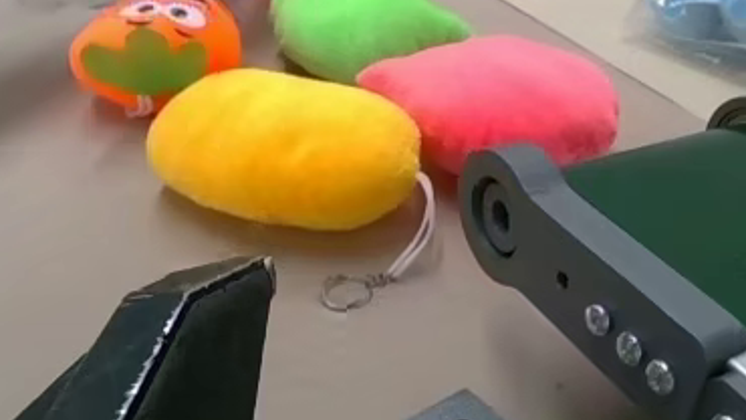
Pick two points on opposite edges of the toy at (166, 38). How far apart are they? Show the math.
True size: about 7.4 cm
Endpoints: (82, 86), (225, 6)
Size in the image = sqrt((225 - 82)^2 + (86 - 6)^2) = 164 px
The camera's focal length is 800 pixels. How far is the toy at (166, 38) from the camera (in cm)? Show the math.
Distance from the camera = focal length * true size / size in the image = 800 * 7.4 / 164 = 36.1 cm
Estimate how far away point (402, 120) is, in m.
0.295
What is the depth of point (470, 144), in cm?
30.8
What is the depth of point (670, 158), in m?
0.243
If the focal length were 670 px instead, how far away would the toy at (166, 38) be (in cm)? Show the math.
Distance from the camera = focal length * true size / size in the image = 670 * 7.4 / 164 = 30.2 cm
